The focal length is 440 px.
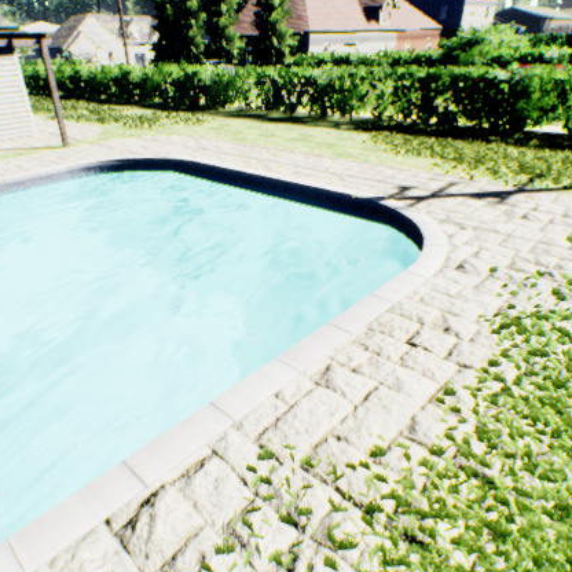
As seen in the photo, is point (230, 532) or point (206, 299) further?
point (206, 299)

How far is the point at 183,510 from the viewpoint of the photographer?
2.81 metres

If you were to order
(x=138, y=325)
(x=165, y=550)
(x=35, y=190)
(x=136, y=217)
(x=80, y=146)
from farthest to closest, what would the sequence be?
(x=80, y=146), (x=136, y=217), (x=35, y=190), (x=138, y=325), (x=165, y=550)

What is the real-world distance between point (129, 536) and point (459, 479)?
2.24 m

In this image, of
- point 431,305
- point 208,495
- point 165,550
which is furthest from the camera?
point 431,305

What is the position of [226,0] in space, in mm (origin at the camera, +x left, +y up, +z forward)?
(5778, 26455, 41517)

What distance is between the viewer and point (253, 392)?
149 inches

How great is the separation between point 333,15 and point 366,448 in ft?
158

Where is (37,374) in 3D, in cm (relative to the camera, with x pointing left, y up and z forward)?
(483, -172, 805)

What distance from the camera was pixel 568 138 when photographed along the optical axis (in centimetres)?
1337

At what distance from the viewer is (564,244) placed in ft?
22.2

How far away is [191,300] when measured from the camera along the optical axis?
11.1 m

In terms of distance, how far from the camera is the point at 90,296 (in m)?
11.0

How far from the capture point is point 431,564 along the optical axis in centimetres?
257

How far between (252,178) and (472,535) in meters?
9.02

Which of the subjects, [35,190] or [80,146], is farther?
[80,146]

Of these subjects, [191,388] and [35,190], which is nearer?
[191,388]

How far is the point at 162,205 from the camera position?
12.9 metres

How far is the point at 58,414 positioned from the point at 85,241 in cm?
671

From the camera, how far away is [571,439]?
3462mm

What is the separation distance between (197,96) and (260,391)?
68.7 feet

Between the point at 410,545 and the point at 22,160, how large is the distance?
13888 mm

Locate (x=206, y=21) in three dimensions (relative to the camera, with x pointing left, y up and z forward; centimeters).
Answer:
(757, 2458, 4134)
